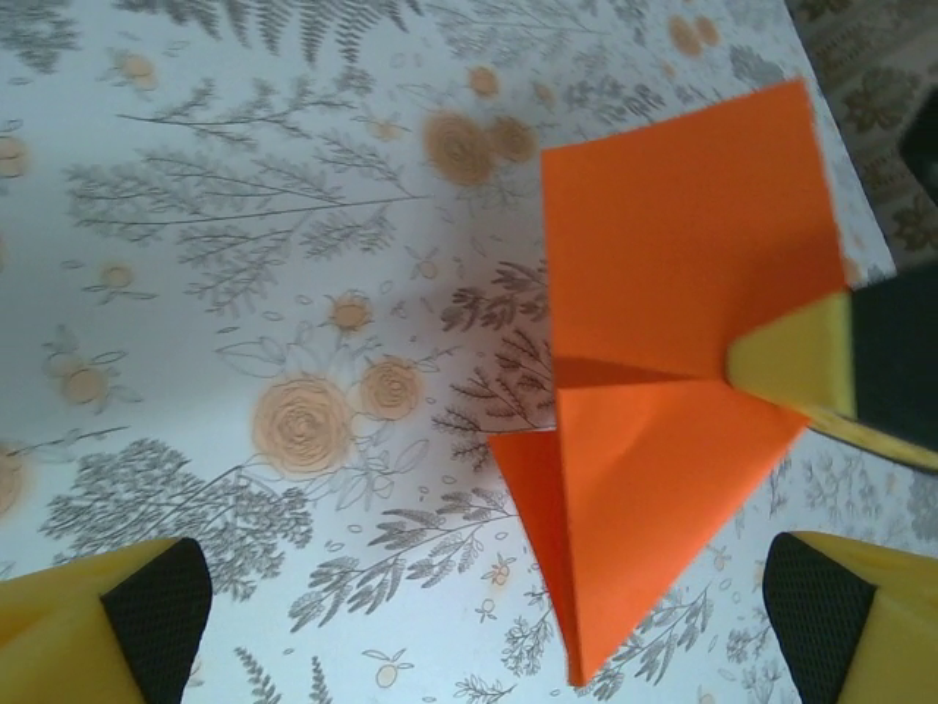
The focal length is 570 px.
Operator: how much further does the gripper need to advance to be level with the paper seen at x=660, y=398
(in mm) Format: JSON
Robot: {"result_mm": 92}
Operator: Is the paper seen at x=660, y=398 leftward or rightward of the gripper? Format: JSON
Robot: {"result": "right"}
